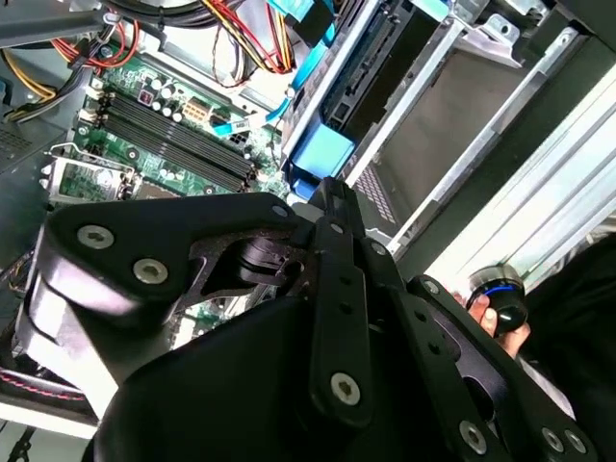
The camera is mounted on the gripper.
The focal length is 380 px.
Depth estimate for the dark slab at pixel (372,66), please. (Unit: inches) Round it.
7 in
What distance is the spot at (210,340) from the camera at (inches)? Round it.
3 in
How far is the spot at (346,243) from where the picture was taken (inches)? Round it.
5 in
